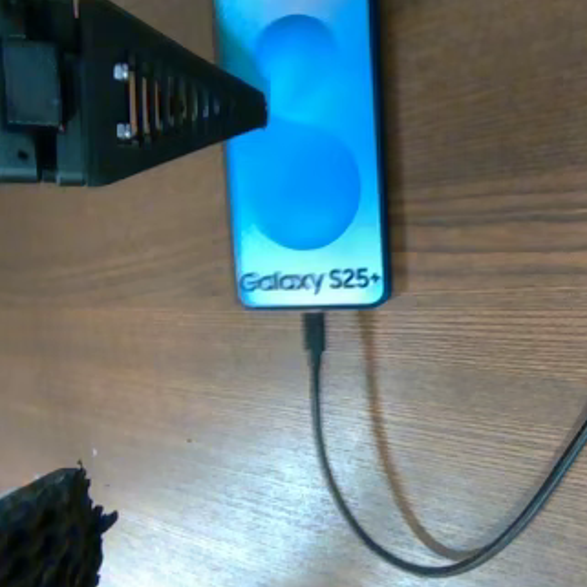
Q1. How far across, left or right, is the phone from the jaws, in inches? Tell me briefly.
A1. Just about 1.6 inches to the left.

